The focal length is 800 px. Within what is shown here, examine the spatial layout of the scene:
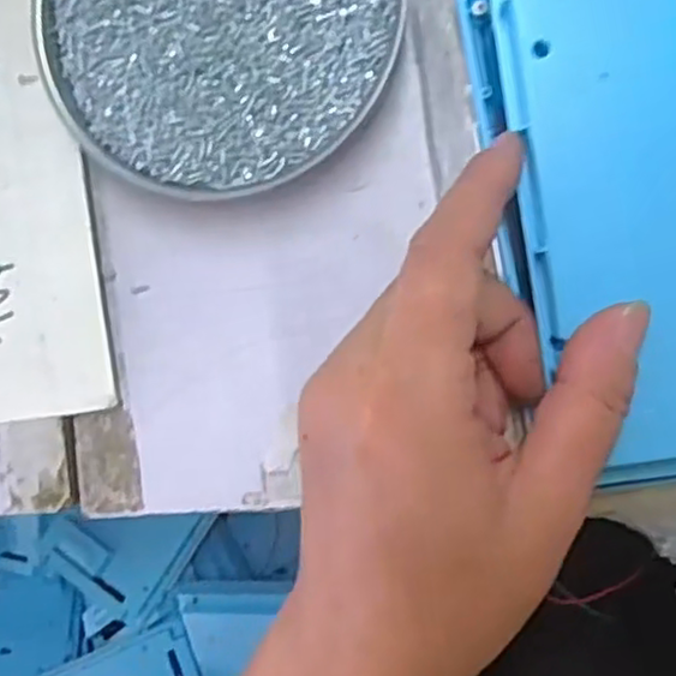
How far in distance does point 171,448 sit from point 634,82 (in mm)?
217

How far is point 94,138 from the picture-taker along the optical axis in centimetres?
29.4

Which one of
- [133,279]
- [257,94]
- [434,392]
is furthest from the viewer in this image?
[133,279]

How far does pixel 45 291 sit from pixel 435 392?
0.191 m

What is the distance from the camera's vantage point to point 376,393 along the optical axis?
19.3 centimetres

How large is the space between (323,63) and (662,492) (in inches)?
7.28

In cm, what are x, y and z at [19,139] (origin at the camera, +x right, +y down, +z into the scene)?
(-12.5, -7.8, 31.4)

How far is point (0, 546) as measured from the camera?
0.805 meters

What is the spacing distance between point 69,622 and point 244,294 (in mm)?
605

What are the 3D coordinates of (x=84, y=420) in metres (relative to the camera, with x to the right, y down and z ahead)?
(-0.102, 0.033, 0.328)

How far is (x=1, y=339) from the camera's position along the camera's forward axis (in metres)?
0.324

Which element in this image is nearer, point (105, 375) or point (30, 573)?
point (105, 375)

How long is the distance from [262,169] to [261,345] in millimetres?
68

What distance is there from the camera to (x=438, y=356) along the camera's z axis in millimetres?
193

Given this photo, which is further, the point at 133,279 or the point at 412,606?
the point at 133,279

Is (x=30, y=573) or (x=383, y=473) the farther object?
(x=30, y=573)

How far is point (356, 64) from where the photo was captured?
0.278 m

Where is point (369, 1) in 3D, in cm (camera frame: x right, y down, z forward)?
(1.1, -11.9, 27.4)

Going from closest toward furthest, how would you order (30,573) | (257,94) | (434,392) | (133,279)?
(434,392)
(257,94)
(133,279)
(30,573)

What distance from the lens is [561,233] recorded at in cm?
21.6

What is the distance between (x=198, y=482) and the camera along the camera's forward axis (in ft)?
1.051

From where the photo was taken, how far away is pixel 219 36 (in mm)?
288

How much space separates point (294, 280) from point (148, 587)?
52.4cm
